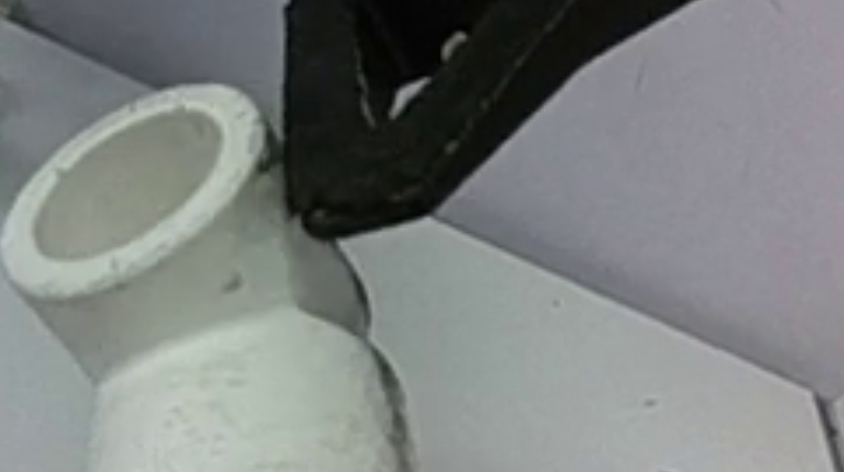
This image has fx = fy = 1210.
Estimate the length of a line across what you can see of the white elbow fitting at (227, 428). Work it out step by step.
True size ≈ 3.3 cm
Opposite edges: (91, 456), (396, 394)
Size in the image = √((396 - 91)² + (456 - 394)²) = 311 px
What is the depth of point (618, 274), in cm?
89.4
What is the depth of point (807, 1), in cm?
75.6
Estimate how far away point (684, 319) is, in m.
0.929
